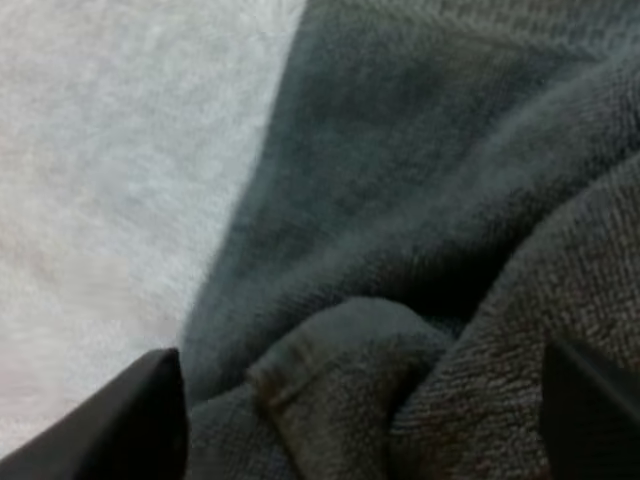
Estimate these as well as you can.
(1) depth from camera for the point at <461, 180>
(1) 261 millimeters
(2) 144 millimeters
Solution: (2) 144 millimeters
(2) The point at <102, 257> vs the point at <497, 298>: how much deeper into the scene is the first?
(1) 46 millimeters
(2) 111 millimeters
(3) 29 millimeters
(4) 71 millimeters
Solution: (2) 111 millimeters
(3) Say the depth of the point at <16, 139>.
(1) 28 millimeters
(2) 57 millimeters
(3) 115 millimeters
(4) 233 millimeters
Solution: (4) 233 millimeters
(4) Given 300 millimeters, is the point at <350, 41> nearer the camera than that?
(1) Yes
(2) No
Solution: (1) Yes
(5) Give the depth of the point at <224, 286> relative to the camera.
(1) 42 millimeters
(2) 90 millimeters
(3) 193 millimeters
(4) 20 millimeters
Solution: (3) 193 millimeters
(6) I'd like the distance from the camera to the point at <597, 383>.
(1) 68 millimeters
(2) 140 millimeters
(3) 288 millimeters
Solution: (1) 68 millimeters
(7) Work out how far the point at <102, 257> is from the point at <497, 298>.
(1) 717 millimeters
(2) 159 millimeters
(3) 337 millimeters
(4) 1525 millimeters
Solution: (2) 159 millimeters
